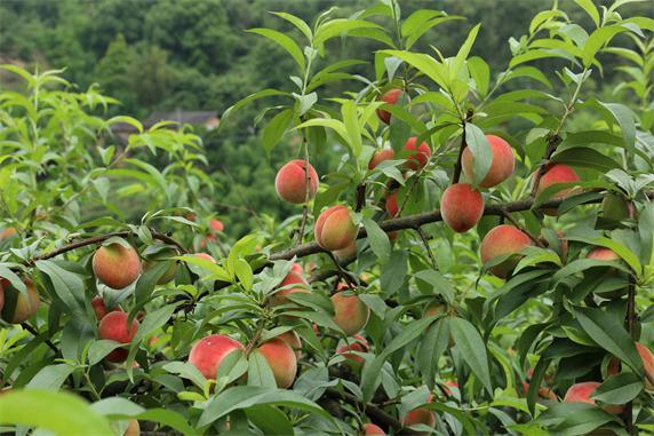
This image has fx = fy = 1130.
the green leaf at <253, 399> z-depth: 3.3 feet
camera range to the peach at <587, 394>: 4.1 feet
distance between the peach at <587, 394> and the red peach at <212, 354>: 1.4 feet
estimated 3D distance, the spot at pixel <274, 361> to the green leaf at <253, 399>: 0.5 feet
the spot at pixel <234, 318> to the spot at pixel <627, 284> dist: 1.4 feet
